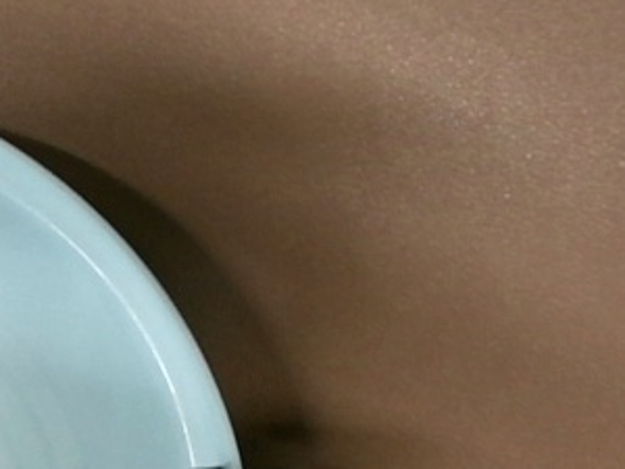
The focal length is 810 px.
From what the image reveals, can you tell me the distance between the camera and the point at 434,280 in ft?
0.537

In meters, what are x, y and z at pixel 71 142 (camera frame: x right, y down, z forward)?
(-0.048, -0.018, 0.158)

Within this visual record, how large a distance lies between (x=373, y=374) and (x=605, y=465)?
5.3cm

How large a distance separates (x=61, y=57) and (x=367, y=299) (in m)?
0.077

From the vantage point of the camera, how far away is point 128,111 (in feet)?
0.515

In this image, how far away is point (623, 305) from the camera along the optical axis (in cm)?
16.6

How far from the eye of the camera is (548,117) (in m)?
0.159

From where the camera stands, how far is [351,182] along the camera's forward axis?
0.160 metres

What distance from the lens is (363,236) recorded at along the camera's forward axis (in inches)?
6.37

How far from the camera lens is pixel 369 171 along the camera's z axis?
0.525 feet

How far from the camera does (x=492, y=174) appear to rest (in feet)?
0.527

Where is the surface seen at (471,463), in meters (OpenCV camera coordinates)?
(0.033, 0.048, 0.170)

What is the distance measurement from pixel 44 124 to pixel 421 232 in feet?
0.255

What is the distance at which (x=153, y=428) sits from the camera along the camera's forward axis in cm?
16.5

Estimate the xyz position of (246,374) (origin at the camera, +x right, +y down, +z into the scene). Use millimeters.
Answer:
(-14, 29, 166)

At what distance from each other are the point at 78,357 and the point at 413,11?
0.314 feet

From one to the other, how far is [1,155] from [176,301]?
0.145ft

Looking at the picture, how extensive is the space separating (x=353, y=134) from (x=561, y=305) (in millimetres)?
55
